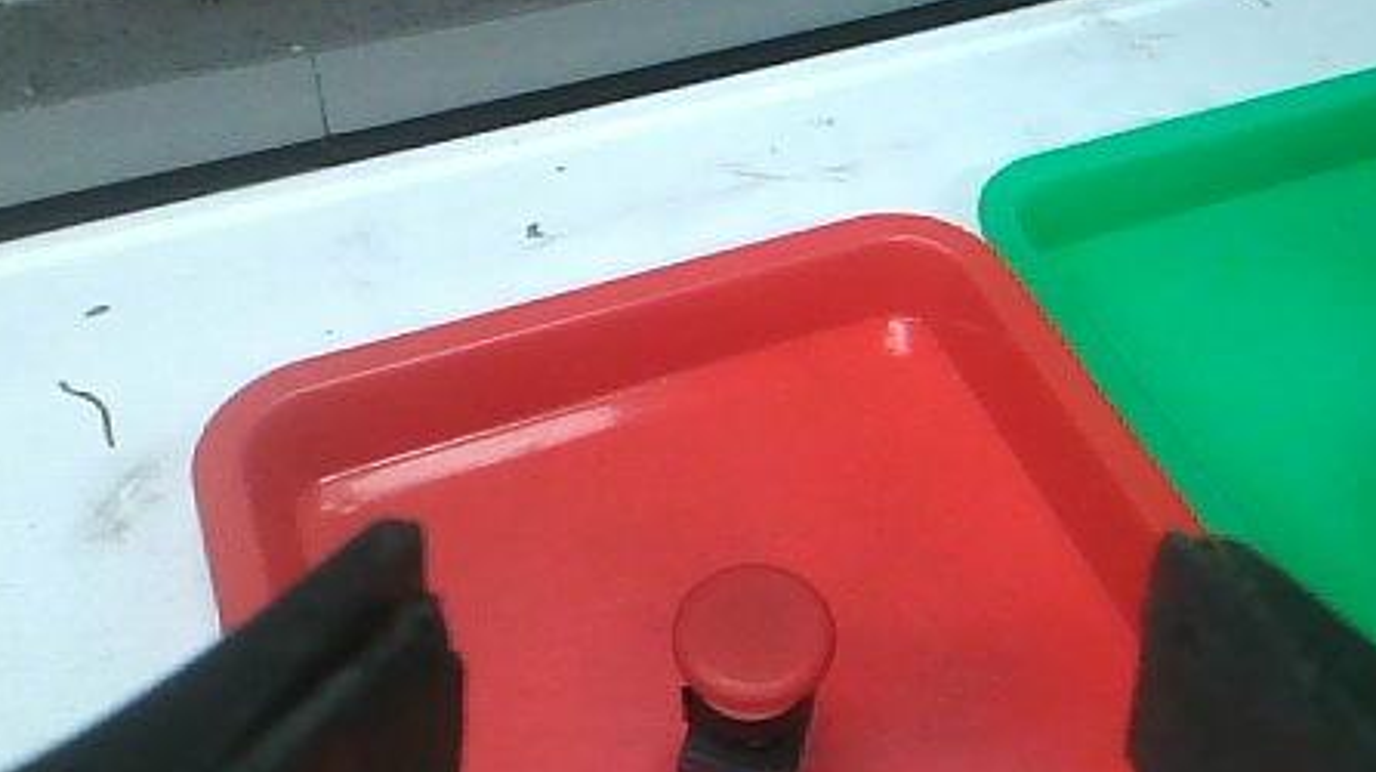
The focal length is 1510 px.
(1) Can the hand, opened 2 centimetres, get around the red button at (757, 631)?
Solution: No
